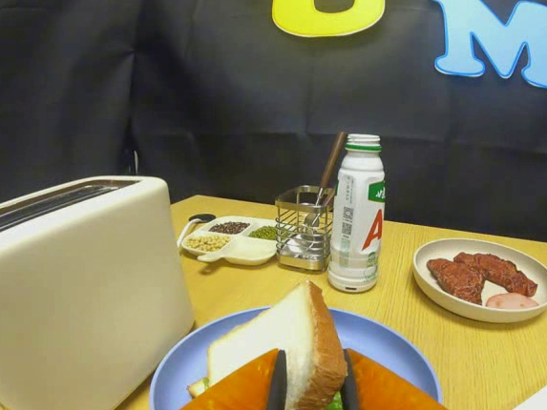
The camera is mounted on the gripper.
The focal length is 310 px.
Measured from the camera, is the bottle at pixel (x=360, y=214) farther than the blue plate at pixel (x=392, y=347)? Yes.
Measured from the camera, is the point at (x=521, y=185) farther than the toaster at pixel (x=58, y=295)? Yes.
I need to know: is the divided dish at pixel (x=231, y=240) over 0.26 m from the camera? Yes.
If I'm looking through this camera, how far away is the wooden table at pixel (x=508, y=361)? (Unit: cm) ~19 cm.
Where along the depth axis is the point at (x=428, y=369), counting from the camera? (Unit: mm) ~175 mm.
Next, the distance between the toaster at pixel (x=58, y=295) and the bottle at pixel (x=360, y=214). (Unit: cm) ~29 cm.
